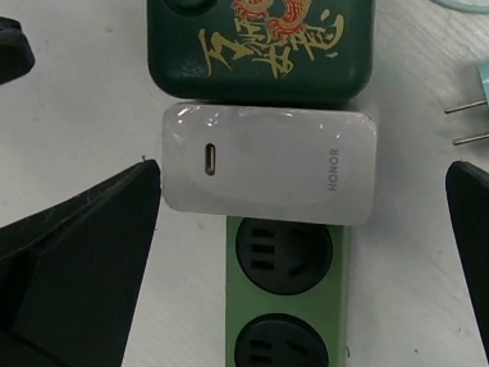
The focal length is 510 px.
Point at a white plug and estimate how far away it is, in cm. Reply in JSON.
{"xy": [287, 164], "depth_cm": 12.5}
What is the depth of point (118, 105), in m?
0.223
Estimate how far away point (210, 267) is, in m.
0.225
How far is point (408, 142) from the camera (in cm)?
20.5
